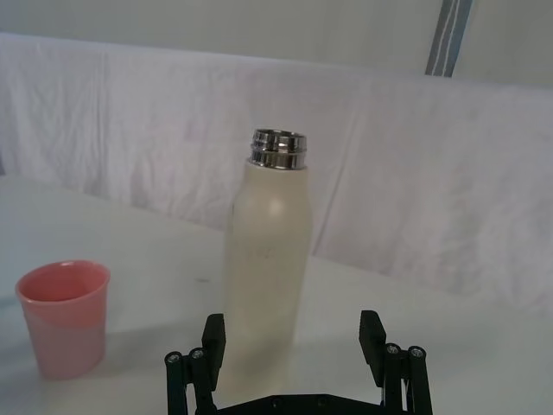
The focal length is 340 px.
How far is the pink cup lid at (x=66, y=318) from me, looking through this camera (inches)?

The distance from the camera to the pink cup lid at (x=66, y=318) is 10.4 inches.

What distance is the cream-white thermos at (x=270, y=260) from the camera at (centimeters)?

The camera is separated from the cream-white thermos at (x=270, y=260) by 23.7 centimeters.

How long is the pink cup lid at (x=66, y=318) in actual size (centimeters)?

The longest side of the pink cup lid at (x=66, y=318) is approximately 10.0 centimeters.

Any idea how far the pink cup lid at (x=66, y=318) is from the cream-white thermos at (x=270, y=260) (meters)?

The estimated distance from the cream-white thermos at (x=270, y=260) to the pink cup lid at (x=66, y=318) is 0.170 meters.

